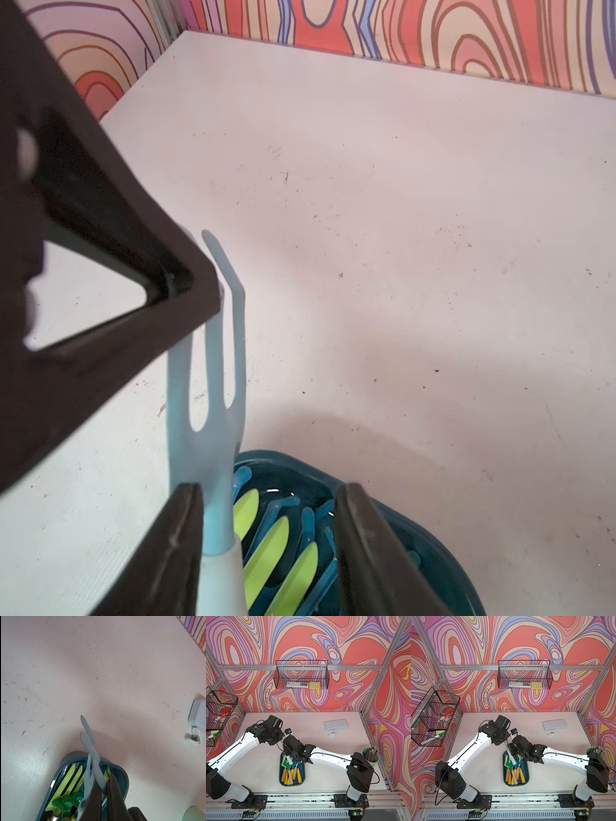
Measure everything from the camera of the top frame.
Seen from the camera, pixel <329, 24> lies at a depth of 47.0 cm.
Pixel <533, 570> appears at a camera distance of 22.7 cm.
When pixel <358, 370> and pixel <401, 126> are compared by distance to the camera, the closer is pixel <358, 370>.
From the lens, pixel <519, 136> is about 38.5 cm away.
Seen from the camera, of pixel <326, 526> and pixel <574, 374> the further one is pixel <574, 374>.
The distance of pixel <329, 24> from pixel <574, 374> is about 47.8 cm.
